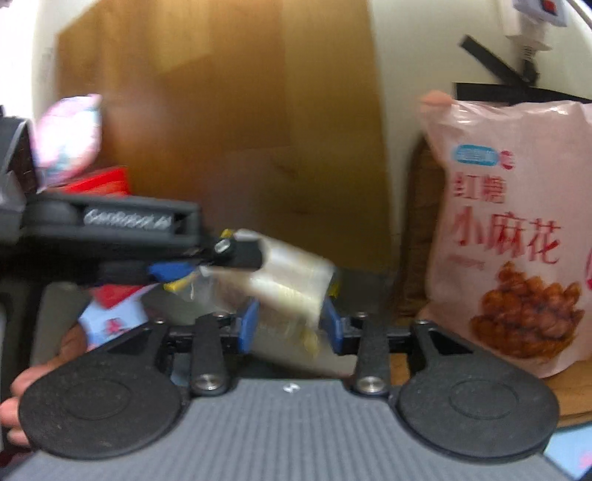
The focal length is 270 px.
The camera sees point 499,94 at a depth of 6.8 inches.
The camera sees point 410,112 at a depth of 8.6 inches.
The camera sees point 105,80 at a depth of 12.9 inches.
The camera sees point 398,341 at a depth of 3.3 inches.
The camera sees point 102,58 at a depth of 12.3 inches.
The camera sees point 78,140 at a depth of 12.2 inches.
